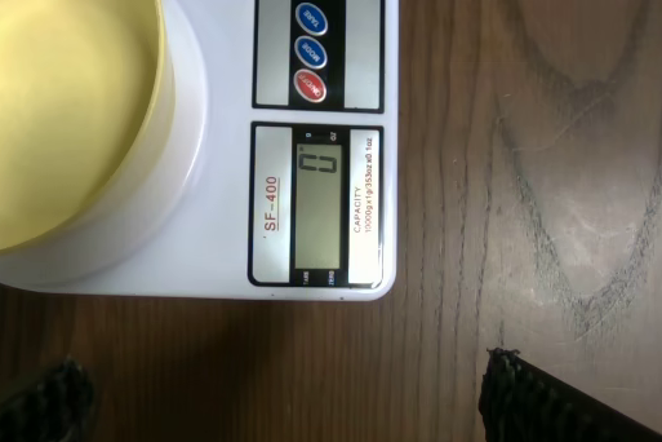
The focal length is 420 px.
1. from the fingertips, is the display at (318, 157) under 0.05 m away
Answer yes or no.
No
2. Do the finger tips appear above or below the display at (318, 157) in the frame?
Below
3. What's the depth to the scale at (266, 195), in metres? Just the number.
0.175
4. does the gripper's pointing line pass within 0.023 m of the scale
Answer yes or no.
Yes
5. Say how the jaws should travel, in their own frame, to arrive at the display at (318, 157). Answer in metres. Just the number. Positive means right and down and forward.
[0.013, -0.023, 0.102]
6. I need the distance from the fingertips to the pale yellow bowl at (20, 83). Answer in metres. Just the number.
0.152
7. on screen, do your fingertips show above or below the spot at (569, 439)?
Above
